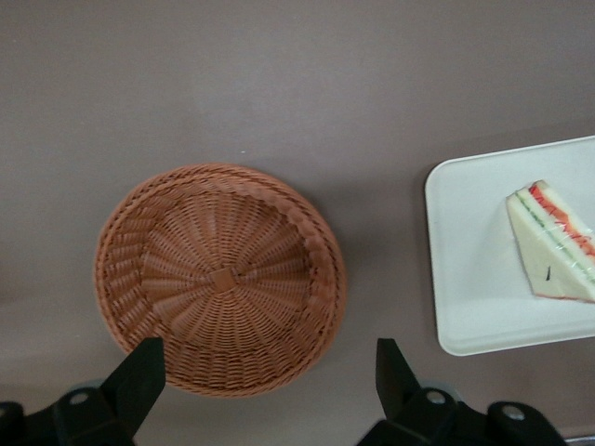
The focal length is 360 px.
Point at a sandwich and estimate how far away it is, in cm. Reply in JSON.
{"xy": [553, 245], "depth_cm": 39.8}
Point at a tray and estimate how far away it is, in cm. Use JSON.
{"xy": [465, 242], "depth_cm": 45.7}
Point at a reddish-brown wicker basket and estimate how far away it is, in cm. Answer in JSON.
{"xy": [218, 280], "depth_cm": 45.7}
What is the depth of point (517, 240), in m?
0.455
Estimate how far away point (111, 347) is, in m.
0.499
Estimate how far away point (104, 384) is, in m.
0.114
